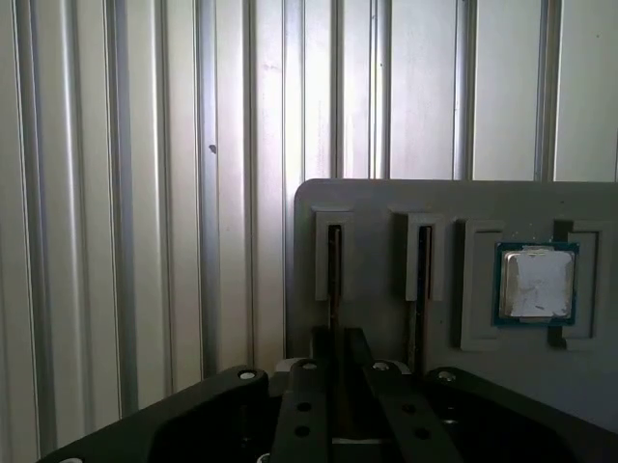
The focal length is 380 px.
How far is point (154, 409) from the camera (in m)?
0.091
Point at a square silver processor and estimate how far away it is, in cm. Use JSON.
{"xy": [537, 279], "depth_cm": 16.2}
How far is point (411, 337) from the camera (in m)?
0.172
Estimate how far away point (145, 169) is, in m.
0.175
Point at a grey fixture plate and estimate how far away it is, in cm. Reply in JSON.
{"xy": [563, 367], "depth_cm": 17.7}
